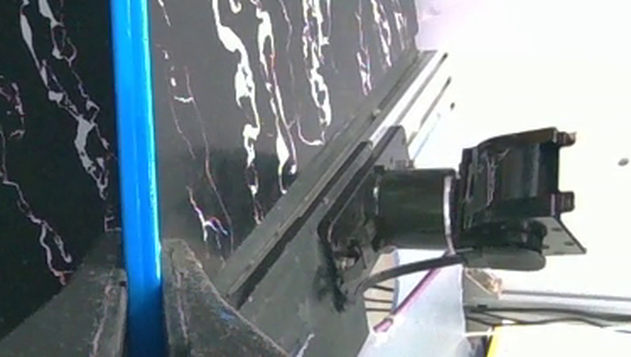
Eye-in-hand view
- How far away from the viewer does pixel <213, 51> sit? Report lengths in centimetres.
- Depth: 38.4 centimetres.
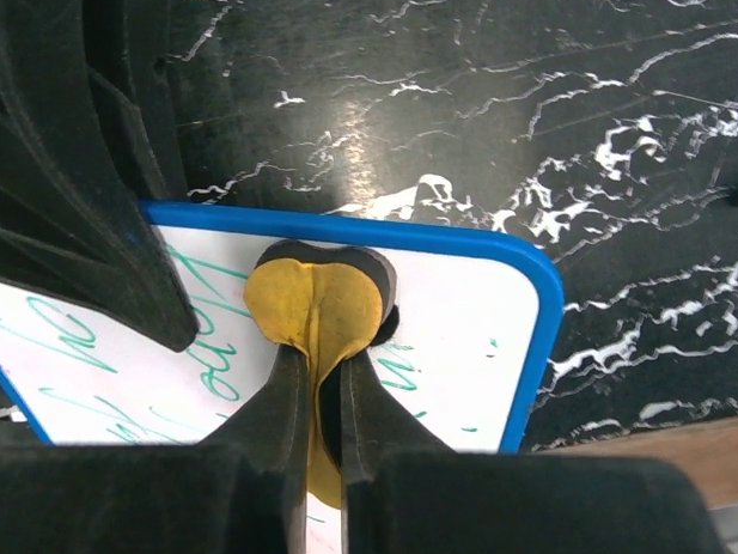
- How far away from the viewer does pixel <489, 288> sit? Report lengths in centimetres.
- Depth: 13.2 centimetres.
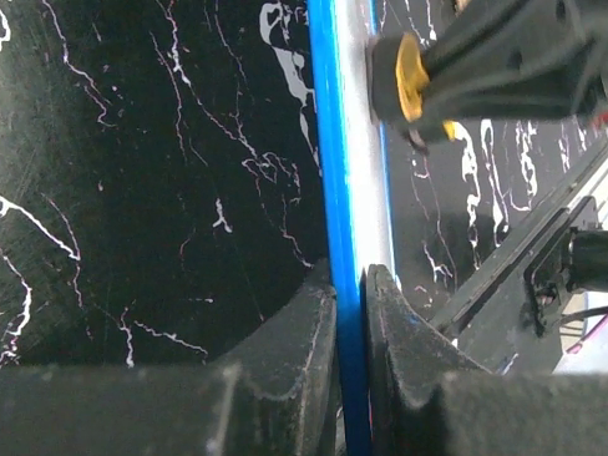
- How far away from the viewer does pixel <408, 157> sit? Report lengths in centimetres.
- Depth: 34.1 centimetres.
